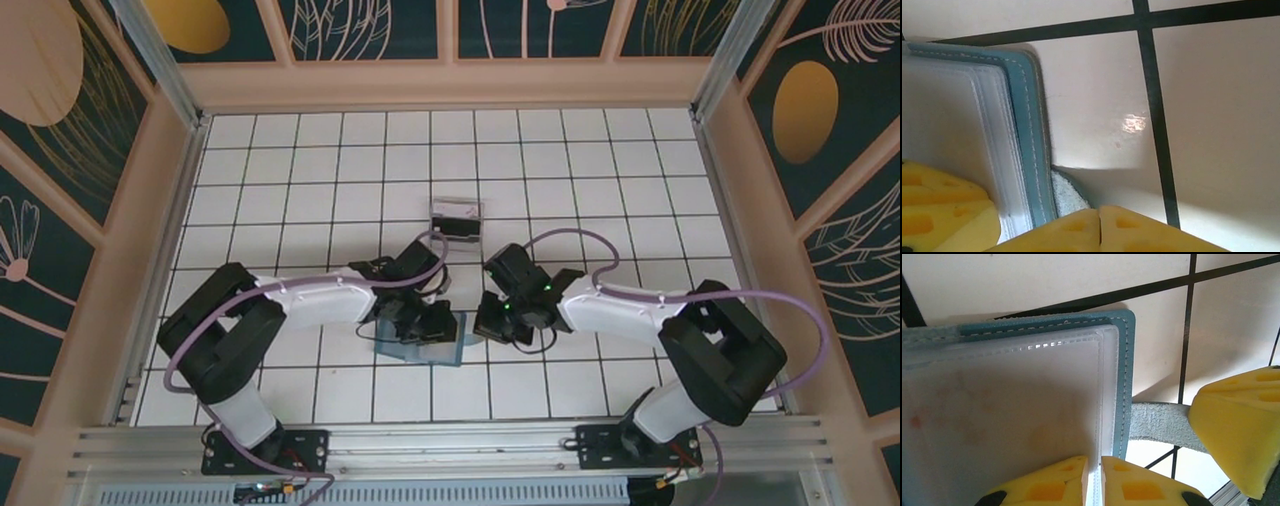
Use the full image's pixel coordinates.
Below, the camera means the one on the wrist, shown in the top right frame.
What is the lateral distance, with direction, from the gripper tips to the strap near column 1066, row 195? 1.1 cm to the left
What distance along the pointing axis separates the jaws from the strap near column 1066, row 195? 2.3 cm
